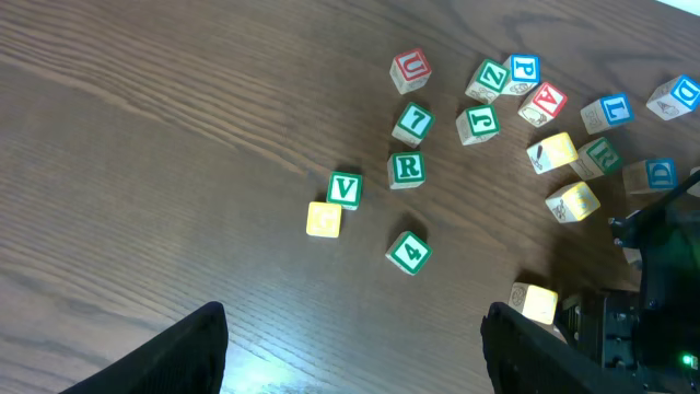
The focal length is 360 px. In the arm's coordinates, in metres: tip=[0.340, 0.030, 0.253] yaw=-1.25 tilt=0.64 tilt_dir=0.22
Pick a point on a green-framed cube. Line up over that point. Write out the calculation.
Green-framed cube: pixel (343, 195)
Where the gripper would land: (330, 278)
Error right in the image: about 0.009 m
Error up in the image: about 0.078 m
Image right, in the arm's axes = (cos(yaw), sin(yaw)) = (cos(-1.25), sin(-1.25)) = (0.315, -0.949)
Image up, in the arm's axes = (-sin(yaw), cos(yaw)) = (0.949, 0.315)
Move = error right * image right + error up * image up = 0.009 * (0.315, -0.949) + 0.078 * (0.949, 0.315) = (0.077, 0.016) m
New position = tip + move = (0.340, 0.030) + (0.077, 0.016) = (0.417, 0.046) m
Distance to move = sqrt(0.077^2 + 0.016^2) = 0.079 m
Lined up before the move (within 0.02 m)? 0.079 >= 0.02, so no
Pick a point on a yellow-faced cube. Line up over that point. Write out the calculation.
Yellow-faced cube: pixel (324, 211)
Where the gripper would land: (330, 278)
Error right in the image: about -0.009 m
Error up in the image: about 0.062 m
Image right, in the arm's axes = (cos(yaw), sin(yaw)) = (cos(-1.25), sin(-1.25)) = (0.315, -0.949)
Image up, in the arm's axes = (-sin(yaw), cos(yaw)) = (0.949, 0.315)
Move = error right * image right + error up * image up = -0.009 * (0.315, -0.949) + 0.062 * (0.949, 0.315) = (0.056, 0.028) m
New position = tip + move = (0.340, 0.030) + (0.056, 0.028) = (0.396, 0.058) m
Distance to move = sqrt(0.056^2 + 0.028^2) = 0.063 m
Lined up before the move (within 0.02 m)? 0.063 >= 0.02, so no
